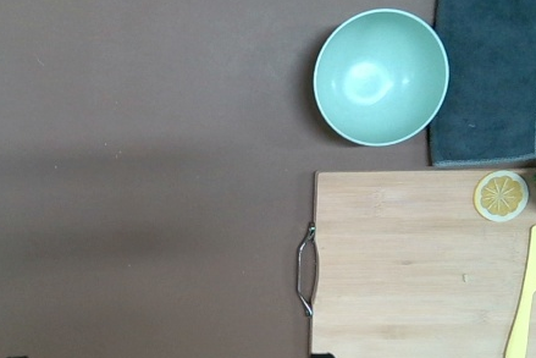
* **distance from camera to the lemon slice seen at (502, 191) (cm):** 52.2
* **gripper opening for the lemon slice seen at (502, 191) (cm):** 6.0
